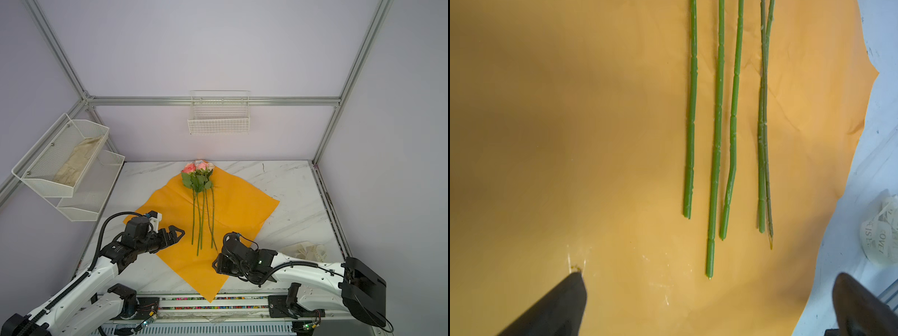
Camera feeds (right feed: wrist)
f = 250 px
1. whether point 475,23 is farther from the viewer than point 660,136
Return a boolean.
false
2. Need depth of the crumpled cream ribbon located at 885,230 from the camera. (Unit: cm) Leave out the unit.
41.9
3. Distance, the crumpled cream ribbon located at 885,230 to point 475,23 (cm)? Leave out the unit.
59.7
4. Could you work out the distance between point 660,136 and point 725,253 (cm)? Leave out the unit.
11.7
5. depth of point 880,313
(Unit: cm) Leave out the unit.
6.7
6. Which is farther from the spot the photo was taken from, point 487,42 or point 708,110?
point 708,110
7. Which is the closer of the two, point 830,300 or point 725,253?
point 725,253
